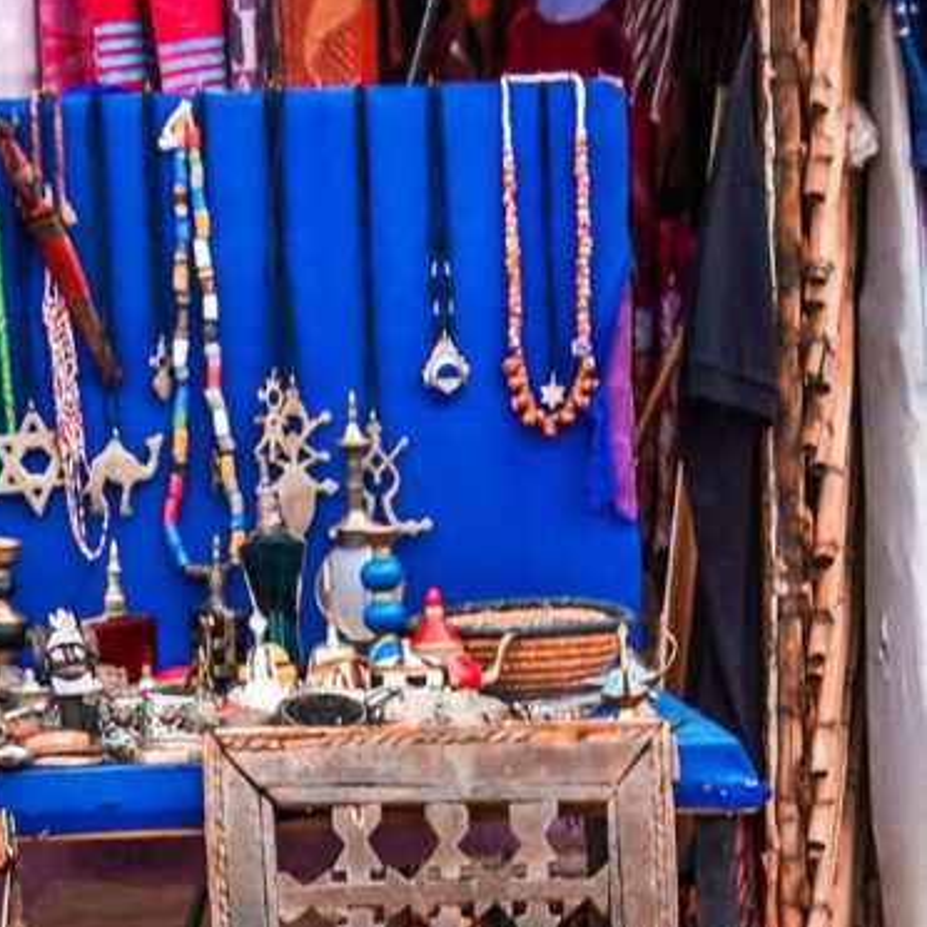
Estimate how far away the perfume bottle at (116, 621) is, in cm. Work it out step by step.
Opposite edges: (110, 540), (152, 678)
True size: about 20.9 cm
Size in the image = sqrt((152 - 110)^2 + (678 - 540)^2) = 144 px
Focal length: about 3150 px
Distance = focal length * true size / size in the image = 3150 * 20.9 / 144 = 457.2 cm
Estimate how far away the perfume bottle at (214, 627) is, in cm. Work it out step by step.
Opposite edges: (219, 539), (214, 696)
True size: about 22.3 cm
Size in the image = sqrt((219 - 214)^2 + (696 - 539)^2) = 157 px
Distance = focal length * true size / size in the image = 3150 * 22.3 / 157 = 447.4 cm
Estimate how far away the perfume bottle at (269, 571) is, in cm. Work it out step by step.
Opposite edges: (272, 495), (298, 667)
True size: about 24.3 cm
Size in the image = sqrt((298 - 272)^2 + (667 - 495)^2) = 174 px
Distance = focal length * true size / size in the image = 3150 * 24.3 / 174 = 439.9 cm
